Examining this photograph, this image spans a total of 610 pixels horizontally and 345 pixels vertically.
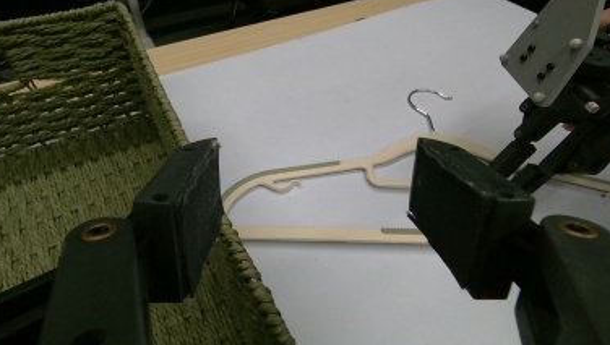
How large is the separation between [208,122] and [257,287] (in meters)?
0.26

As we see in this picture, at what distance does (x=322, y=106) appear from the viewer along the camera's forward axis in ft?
1.26

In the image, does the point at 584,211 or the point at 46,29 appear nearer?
the point at 46,29

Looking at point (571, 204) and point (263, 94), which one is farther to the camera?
point (263, 94)

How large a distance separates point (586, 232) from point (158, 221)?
8.5 cm

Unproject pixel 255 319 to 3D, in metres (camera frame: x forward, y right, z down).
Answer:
(0.138, -0.019, 0.058)

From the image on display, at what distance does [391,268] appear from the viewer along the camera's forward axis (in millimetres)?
264

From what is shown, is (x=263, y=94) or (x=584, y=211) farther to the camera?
(x=263, y=94)

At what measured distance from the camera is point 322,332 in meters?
0.23

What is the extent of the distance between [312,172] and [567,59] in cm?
19.6

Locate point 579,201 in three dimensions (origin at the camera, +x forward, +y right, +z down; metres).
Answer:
(0.322, 0.247, 0.026)

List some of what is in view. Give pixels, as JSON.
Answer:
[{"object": "wire hook", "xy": [409, 99]}]

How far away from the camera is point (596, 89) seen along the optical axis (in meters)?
0.22

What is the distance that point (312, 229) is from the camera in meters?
0.28

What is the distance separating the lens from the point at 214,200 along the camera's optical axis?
3.98 inches

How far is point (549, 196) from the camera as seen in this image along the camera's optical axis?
323 mm

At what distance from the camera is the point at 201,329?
222mm

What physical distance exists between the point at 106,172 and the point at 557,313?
325 mm
